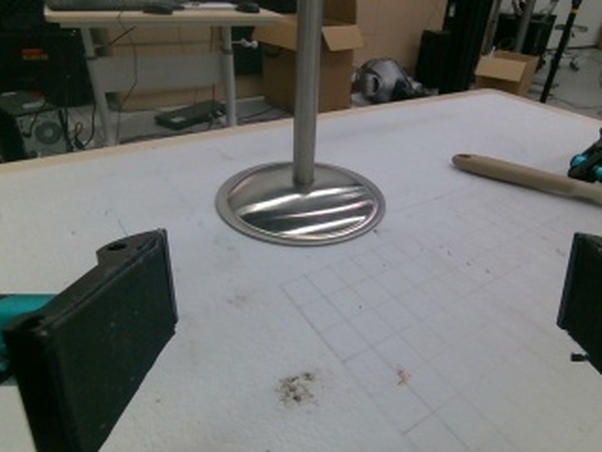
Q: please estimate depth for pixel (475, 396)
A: Depth: 20.7cm.
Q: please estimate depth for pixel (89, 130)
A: Depth: 214.6cm.
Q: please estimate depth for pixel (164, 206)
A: Depth: 35.7cm.
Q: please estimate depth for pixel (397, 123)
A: Depth: 56.5cm.
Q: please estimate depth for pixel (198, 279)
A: Depth: 27.9cm.
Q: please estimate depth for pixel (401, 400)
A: Depth: 20.5cm.
